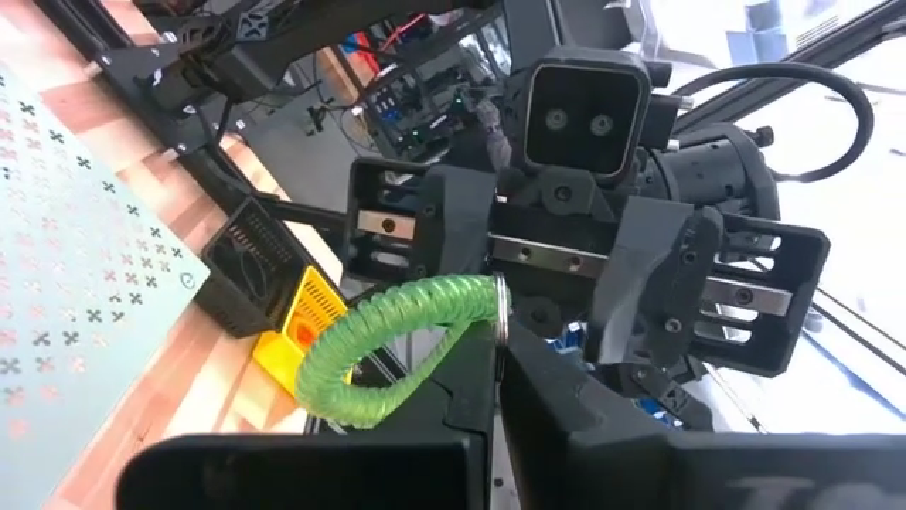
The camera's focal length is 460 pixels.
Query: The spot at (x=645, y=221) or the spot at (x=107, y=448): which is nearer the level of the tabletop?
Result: the spot at (x=107, y=448)
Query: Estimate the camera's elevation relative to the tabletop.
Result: about 0.331 metres
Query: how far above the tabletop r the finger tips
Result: about 0.312 metres
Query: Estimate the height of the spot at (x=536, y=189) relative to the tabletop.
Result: about 0.340 metres
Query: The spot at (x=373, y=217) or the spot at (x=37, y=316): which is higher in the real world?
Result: the spot at (x=373, y=217)
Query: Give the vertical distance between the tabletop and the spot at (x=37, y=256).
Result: about 0.142 metres
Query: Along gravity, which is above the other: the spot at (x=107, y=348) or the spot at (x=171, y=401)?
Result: the spot at (x=107, y=348)
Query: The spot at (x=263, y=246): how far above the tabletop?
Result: about 0.018 metres
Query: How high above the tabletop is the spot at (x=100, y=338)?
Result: about 0.142 metres
